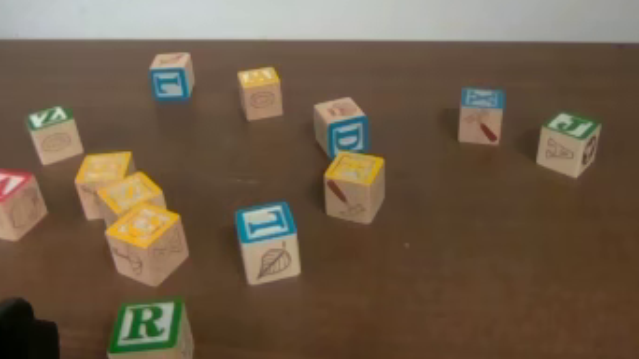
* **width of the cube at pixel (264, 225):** 2.9 centimeters
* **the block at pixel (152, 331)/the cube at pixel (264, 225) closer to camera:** the block
